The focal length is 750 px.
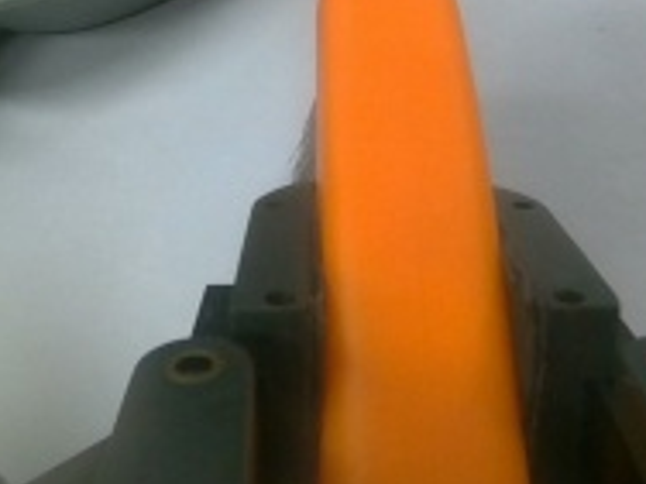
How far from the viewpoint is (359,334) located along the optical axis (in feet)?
0.268

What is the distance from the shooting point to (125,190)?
0.655ft

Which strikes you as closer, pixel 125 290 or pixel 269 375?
pixel 269 375

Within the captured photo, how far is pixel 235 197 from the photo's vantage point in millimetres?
183

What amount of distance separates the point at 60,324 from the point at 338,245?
118mm

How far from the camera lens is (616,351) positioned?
7.3 cm

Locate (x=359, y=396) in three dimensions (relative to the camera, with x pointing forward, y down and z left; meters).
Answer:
(0.079, 0.016, -0.004)

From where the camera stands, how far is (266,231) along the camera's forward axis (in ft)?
0.307

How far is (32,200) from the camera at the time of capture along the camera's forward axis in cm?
21.2

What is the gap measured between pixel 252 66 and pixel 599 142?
0.097 metres

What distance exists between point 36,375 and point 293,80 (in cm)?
9.8

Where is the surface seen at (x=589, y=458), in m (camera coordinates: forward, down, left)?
(0.077, 0.022, -0.027)

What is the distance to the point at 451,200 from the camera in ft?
0.289

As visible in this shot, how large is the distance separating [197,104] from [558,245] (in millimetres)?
139

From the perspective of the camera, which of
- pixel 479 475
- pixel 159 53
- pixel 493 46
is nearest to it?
pixel 479 475

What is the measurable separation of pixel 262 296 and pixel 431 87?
3.6cm

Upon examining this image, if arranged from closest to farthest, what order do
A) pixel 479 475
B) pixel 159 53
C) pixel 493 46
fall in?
pixel 479 475, pixel 493 46, pixel 159 53

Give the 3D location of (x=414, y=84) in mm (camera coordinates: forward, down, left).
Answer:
(94, -20, -12)

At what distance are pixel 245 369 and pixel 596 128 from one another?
11.2 centimetres

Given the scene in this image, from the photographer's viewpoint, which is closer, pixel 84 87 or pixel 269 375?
pixel 269 375

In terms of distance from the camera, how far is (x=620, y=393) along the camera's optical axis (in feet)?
0.227

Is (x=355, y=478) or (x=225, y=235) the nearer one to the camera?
(x=355, y=478)

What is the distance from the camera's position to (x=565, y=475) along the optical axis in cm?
7.9
